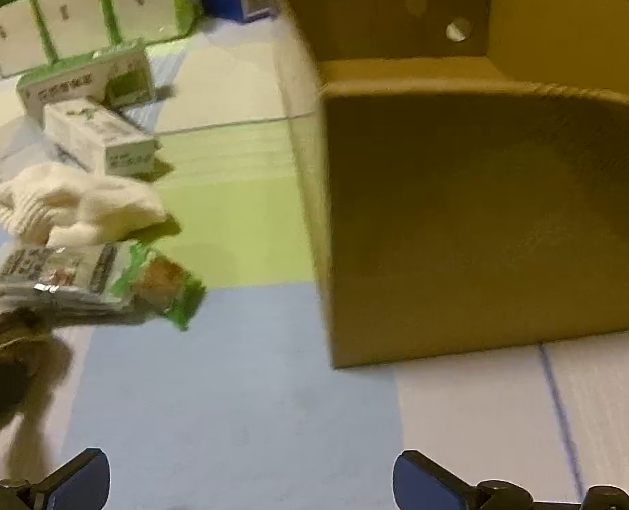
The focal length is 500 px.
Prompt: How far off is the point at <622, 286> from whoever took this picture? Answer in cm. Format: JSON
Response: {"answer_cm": 20.7}

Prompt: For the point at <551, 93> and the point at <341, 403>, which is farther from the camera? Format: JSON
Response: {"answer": "point at <341, 403>"}

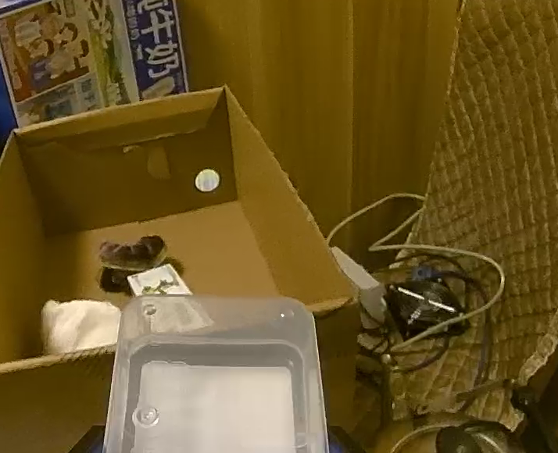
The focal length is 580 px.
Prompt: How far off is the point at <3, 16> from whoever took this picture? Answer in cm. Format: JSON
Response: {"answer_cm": 59.5}

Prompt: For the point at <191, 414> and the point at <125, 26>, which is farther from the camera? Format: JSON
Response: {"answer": "point at <125, 26>"}

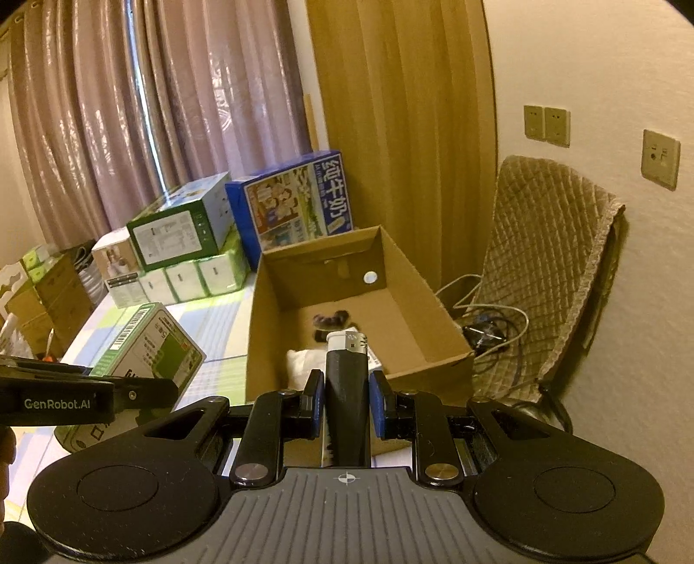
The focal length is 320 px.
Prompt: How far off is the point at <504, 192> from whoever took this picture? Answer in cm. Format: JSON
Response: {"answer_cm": 78.5}

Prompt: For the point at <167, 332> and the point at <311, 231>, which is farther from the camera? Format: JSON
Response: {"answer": "point at <311, 231>"}

